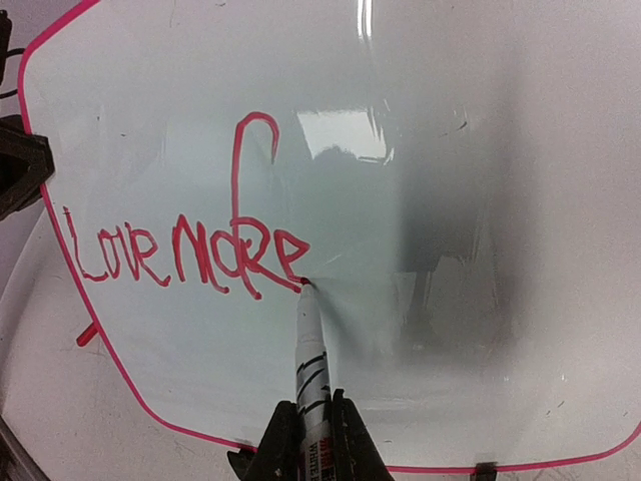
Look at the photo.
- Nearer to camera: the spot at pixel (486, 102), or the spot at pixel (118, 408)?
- the spot at pixel (486, 102)
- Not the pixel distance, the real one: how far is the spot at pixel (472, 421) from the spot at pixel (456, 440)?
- 1.9 cm
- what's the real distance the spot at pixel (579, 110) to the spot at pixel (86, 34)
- 19.6 cm
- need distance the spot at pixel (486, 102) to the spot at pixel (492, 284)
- 6.4 cm
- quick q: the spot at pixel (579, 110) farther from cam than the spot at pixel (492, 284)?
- nope
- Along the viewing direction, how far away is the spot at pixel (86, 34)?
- 11.3 cm
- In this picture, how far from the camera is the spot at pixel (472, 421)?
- 14.5 cm
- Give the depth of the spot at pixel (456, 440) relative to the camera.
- 15.4 cm
